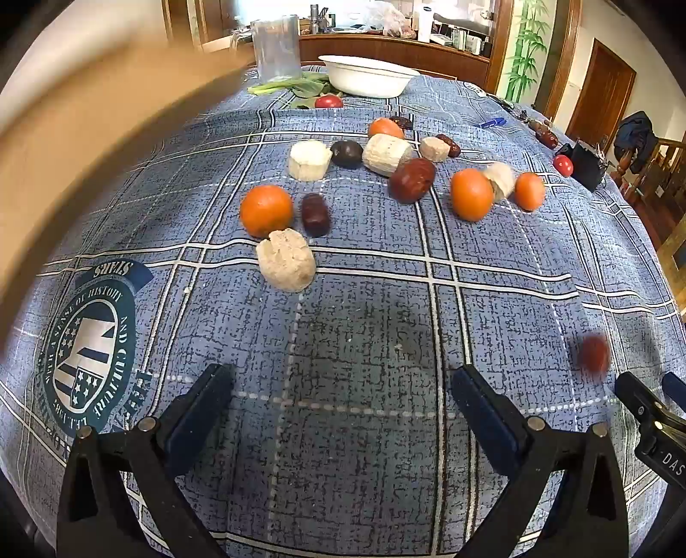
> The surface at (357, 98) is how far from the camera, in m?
0.302 metres
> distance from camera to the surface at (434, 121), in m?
0.244 metres
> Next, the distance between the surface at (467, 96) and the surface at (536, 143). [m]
0.179 metres
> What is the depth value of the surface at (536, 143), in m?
0.274 metres
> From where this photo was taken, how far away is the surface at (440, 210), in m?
0.172 metres
